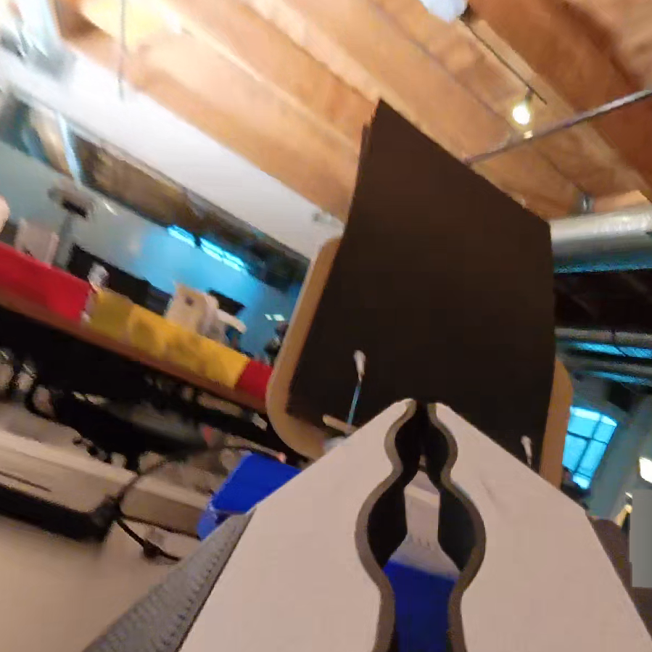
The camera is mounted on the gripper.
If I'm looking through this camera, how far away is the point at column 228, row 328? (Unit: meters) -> Roughly 2.32 meters.
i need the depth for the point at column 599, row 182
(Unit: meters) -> About 4.92 meters.
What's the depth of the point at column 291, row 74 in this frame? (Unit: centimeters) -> About 576 centimeters.
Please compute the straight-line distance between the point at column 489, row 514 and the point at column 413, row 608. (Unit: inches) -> ~11 inches
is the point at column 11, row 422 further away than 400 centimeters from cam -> Nope.
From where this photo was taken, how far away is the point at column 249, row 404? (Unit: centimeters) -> Maybe 183 centimeters.
